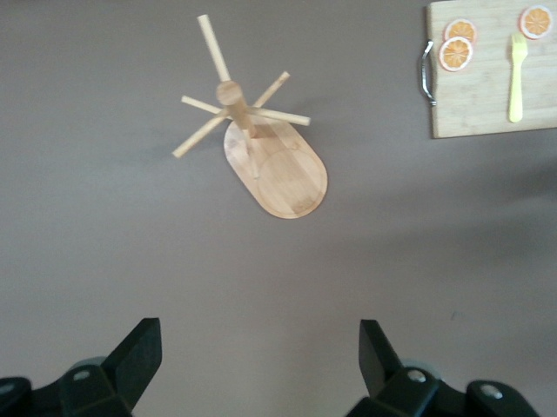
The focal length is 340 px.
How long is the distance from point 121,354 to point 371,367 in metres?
0.094

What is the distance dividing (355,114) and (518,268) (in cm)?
44.5

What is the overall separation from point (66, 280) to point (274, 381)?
44.9 centimetres

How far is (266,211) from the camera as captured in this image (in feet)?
2.085

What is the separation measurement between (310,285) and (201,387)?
30.1 centimetres

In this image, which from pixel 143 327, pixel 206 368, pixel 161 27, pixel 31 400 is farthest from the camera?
pixel 206 368

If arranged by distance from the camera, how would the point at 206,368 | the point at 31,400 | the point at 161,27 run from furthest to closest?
1. the point at 206,368
2. the point at 161,27
3. the point at 31,400

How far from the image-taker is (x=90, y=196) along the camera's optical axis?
622mm

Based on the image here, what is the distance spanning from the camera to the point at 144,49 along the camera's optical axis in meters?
0.599

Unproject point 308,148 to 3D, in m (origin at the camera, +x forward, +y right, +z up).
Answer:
(0.615, 0.050, 0.117)

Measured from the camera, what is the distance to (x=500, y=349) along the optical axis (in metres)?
0.679

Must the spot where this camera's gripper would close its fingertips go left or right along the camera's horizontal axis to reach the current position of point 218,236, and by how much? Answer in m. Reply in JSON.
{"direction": "left", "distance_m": 0.107}

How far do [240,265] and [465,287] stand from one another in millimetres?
444

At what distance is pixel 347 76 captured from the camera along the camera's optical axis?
0.615 metres

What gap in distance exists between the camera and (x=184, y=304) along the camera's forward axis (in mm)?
649

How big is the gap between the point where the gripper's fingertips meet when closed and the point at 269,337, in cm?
53.1

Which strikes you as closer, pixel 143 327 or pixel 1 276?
pixel 143 327

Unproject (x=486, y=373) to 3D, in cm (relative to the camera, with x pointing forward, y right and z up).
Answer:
(68.3, 41.8, -32.9)

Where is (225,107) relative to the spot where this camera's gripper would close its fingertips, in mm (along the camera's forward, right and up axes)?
(178, -46, 169)

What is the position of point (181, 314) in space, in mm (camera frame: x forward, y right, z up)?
(651, -193, -199)

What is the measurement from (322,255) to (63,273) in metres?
0.494

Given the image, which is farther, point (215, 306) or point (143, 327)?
point (215, 306)

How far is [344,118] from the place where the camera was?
623 millimetres

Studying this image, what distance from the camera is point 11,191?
24.26 inches

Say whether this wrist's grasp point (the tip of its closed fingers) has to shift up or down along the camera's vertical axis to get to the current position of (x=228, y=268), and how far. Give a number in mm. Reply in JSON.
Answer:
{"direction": "down", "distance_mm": 46}

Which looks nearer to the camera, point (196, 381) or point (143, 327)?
point (143, 327)

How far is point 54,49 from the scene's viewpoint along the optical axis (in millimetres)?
594
